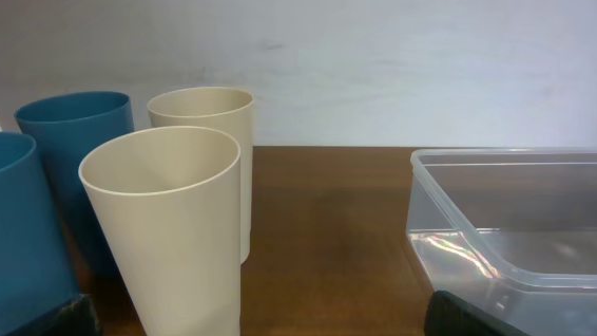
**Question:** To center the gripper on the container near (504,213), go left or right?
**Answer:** right

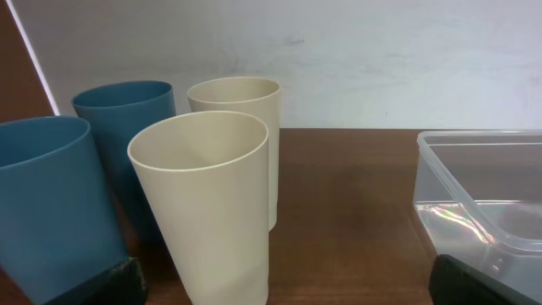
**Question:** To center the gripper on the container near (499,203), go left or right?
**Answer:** right

